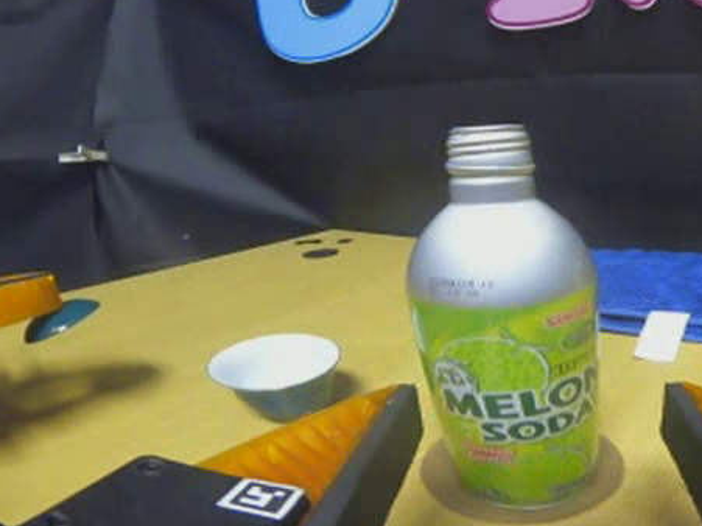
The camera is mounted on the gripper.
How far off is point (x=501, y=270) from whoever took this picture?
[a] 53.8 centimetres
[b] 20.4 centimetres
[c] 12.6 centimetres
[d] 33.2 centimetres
[c]
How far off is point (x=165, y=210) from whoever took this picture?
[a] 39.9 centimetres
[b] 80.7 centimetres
[b]
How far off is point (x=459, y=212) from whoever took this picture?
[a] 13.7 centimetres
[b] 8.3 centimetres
[a]
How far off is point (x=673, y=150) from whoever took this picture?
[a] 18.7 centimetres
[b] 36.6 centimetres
[b]
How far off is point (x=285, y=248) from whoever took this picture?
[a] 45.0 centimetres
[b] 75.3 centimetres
[b]
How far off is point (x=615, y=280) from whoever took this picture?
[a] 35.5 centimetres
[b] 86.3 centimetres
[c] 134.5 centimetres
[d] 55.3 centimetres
[a]
